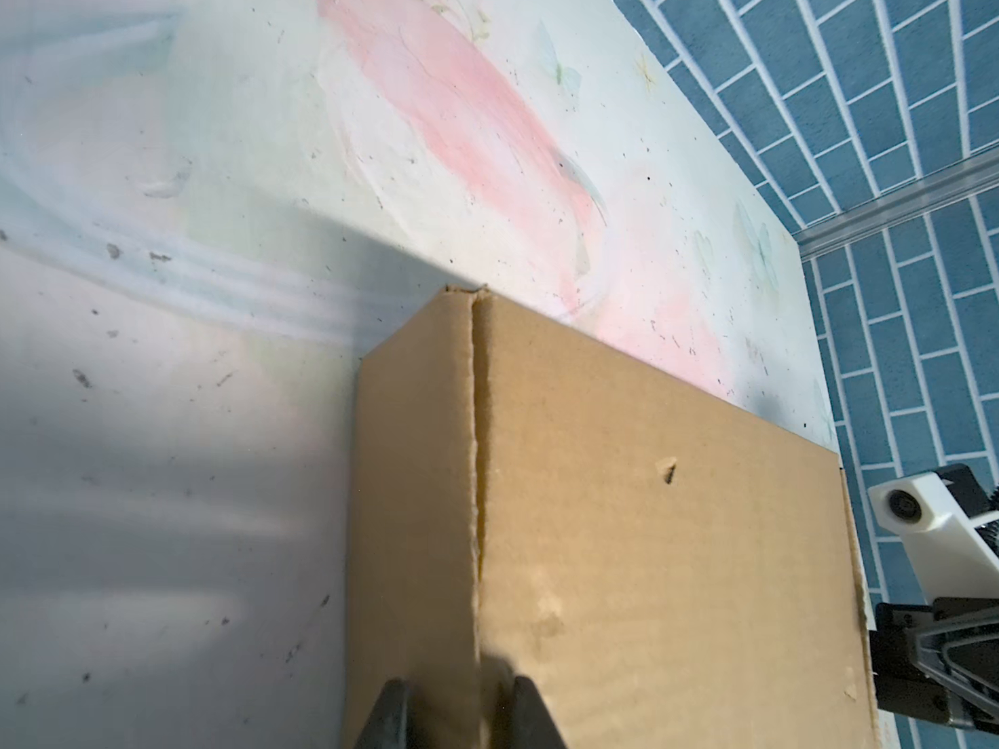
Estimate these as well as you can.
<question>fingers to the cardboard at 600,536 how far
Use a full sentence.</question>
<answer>The cardboard at 600,536 lies roughly 5.3 cm from the fingertips.</answer>
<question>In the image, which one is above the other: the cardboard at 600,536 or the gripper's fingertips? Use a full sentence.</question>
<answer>The cardboard at 600,536 appears above the gripper's fingertips in the image.</answer>
